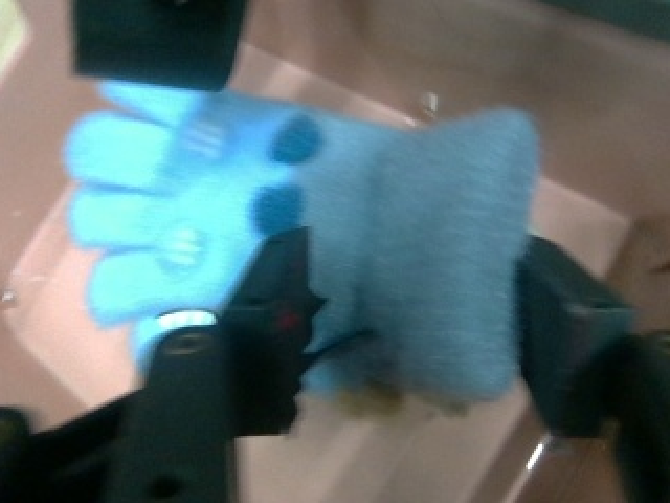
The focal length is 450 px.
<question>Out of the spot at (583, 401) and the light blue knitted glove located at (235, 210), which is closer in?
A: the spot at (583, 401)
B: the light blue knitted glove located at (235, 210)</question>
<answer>A: the spot at (583, 401)</answer>
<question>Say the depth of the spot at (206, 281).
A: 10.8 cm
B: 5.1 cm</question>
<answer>A: 10.8 cm</answer>
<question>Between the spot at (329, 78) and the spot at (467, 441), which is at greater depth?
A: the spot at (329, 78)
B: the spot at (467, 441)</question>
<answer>A: the spot at (329, 78)</answer>
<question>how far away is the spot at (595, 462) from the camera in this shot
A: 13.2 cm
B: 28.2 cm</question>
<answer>A: 13.2 cm</answer>
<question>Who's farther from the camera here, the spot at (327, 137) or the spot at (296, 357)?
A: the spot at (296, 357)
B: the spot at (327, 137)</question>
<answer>B: the spot at (327, 137)</answer>
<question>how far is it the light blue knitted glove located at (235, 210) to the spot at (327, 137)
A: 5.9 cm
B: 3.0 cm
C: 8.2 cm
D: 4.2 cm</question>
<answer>B: 3.0 cm</answer>
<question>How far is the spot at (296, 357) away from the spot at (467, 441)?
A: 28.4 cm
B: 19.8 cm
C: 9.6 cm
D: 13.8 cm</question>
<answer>C: 9.6 cm</answer>
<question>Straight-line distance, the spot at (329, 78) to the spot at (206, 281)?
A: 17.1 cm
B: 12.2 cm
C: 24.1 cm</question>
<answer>B: 12.2 cm</answer>
